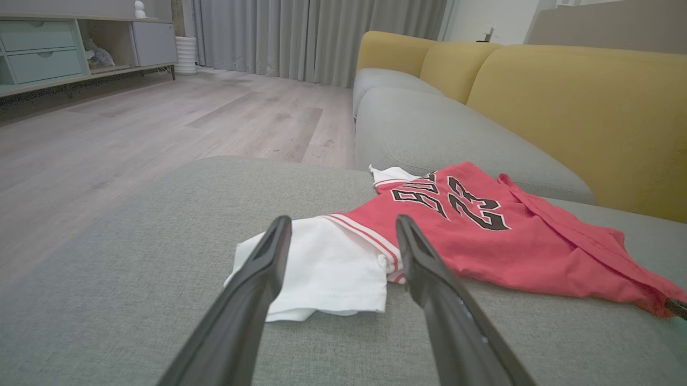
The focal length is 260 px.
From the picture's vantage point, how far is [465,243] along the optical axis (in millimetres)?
246

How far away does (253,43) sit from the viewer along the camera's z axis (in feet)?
10.320

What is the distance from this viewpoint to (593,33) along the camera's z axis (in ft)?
3.473

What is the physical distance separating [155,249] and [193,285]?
6.4 cm

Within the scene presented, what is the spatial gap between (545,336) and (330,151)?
1337 mm

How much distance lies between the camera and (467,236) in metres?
0.256

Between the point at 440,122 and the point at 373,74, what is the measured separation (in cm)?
135.9

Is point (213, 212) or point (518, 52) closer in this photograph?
point (213, 212)

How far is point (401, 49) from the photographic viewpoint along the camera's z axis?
2.408 m

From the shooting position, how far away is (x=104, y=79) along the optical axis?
209.6cm

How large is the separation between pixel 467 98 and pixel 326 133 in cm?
87.8

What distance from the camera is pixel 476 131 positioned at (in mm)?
784

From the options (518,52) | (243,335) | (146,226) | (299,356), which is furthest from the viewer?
(518,52)

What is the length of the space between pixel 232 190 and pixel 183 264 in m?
0.130

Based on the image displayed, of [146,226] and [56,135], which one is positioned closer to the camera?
[146,226]

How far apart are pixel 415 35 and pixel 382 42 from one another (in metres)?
0.994

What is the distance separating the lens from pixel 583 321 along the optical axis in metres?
0.214

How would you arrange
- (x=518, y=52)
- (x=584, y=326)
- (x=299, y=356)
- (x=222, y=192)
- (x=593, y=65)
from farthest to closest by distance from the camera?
(x=518, y=52), (x=593, y=65), (x=222, y=192), (x=584, y=326), (x=299, y=356)

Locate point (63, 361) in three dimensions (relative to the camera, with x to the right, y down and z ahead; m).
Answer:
(-0.175, 0.098, 0.150)

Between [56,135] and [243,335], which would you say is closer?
[243,335]

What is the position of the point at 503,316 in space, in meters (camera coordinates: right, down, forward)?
(0.130, 0.091, 0.210)

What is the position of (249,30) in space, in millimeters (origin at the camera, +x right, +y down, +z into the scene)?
(-1135, -2092, 3069)

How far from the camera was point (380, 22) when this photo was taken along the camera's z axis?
3020 millimetres
